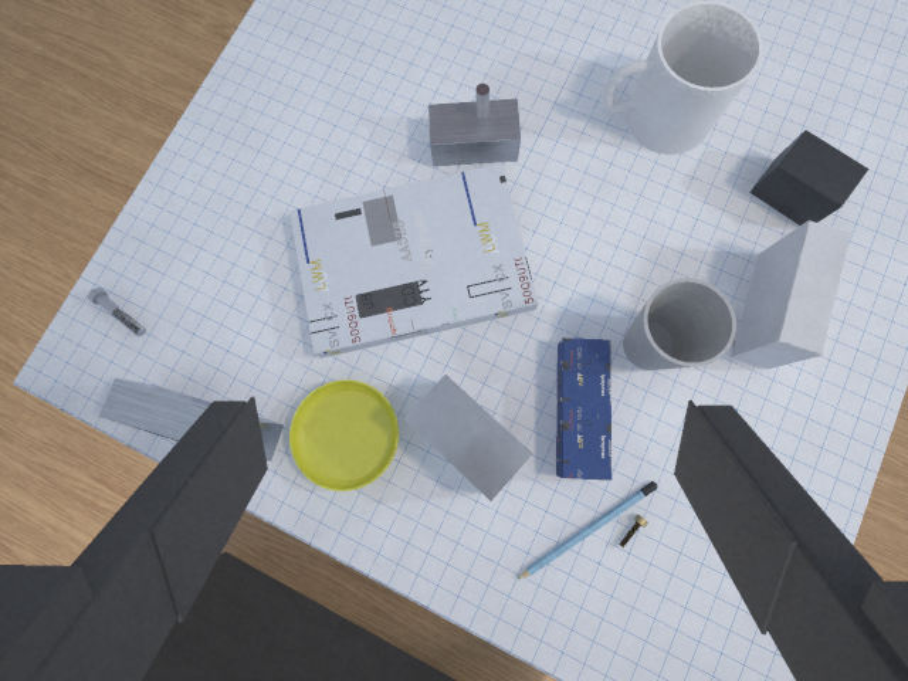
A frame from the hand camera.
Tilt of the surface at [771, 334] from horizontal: 90 deg
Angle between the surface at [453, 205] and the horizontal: 0 deg
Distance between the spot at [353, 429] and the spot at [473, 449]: 0.13 meters
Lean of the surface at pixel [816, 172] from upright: 90 deg
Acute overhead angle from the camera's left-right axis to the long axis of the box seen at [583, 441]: 87 deg
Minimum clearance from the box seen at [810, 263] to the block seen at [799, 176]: 0.04 meters
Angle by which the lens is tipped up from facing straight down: 11 deg
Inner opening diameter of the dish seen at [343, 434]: 0.10 meters
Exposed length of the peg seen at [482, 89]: 0.03 meters
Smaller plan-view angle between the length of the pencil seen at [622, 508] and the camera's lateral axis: 33 deg
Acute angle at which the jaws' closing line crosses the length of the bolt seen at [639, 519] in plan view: 49 deg
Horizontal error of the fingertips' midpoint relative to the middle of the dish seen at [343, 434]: 0.12 meters
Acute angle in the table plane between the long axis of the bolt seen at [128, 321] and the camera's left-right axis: 37 deg
